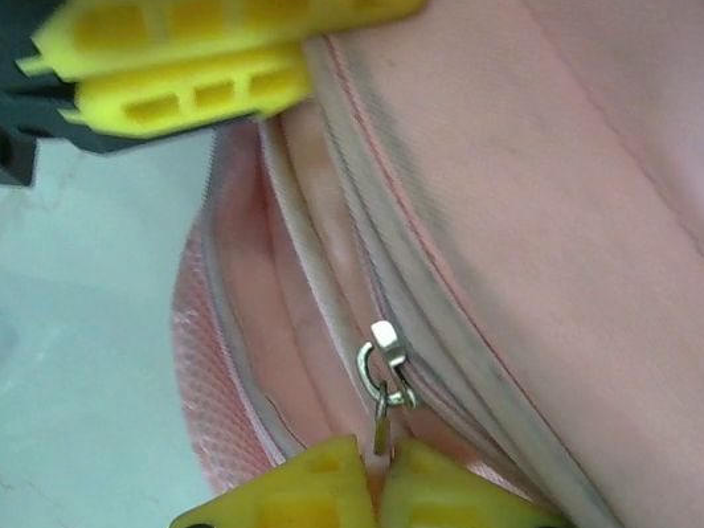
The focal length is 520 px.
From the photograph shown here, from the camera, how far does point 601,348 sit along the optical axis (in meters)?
0.069

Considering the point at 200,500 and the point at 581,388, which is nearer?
the point at 581,388

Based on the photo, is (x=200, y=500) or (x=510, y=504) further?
(x=200, y=500)

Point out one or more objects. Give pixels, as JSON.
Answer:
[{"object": "bag", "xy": [584, 164]}]

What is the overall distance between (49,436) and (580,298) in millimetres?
311

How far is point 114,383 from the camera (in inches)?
10.84

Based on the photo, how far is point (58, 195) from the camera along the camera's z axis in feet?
1.090

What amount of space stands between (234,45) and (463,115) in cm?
3.7

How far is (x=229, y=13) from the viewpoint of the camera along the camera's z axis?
75 mm

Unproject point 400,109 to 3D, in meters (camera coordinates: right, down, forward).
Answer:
(0.008, -0.025, 0.084)

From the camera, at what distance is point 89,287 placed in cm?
30.0

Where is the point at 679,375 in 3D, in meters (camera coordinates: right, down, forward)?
(0.043, 0.015, 0.066)

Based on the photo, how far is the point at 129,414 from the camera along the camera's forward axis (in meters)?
0.266

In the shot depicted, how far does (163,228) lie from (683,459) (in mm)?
264

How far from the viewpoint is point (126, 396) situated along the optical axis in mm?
269

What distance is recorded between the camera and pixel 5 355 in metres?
0.324

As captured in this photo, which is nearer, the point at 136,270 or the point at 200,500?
the point at 200,500

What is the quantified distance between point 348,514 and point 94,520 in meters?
0.255
